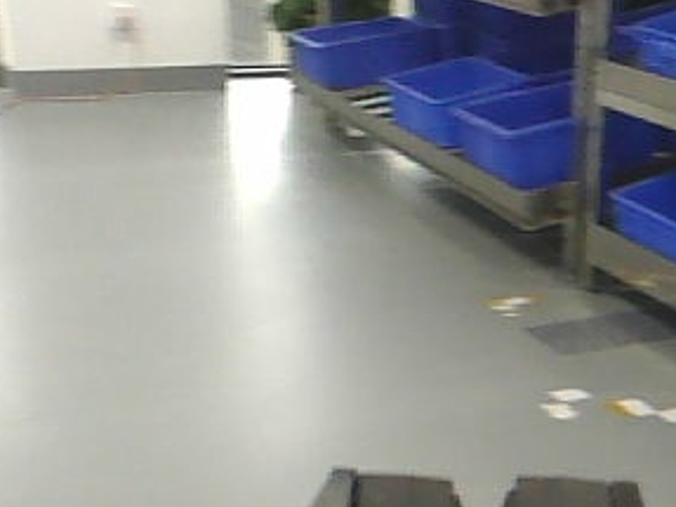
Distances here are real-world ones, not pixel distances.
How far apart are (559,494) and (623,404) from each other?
211.3 centimetres

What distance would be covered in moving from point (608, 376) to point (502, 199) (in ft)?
2.359

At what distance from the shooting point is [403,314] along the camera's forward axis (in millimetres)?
2567

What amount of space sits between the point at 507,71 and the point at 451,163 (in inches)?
19.41

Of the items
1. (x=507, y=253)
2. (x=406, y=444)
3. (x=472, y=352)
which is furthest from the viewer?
(x=507, y=253)

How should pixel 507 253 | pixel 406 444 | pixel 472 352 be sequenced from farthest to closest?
pixel 507 253
pixel 472 352
pixel 406 444

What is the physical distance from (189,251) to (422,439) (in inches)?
45.54

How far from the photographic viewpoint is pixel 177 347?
2392 mm

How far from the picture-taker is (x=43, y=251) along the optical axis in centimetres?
298.4

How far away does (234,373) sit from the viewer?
2275 millimetres

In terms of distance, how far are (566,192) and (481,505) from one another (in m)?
1.142

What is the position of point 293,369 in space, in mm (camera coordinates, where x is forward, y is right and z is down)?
(2287, -85, 227)

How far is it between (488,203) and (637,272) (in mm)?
560

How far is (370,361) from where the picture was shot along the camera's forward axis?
7.624 ft

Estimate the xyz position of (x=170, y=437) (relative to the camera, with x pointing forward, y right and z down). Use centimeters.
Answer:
(201.6, -28.4, 31.6)

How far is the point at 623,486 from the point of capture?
12.0cm

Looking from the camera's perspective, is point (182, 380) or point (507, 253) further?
point (507, 253)

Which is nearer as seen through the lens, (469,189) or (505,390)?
(505,390)

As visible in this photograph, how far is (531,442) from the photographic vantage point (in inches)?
78.84

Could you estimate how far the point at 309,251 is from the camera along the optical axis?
2.995m

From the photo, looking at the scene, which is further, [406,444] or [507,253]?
[507,253]

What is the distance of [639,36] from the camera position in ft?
7.922

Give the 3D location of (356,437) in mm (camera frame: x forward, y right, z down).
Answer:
(2015, 35, 321)
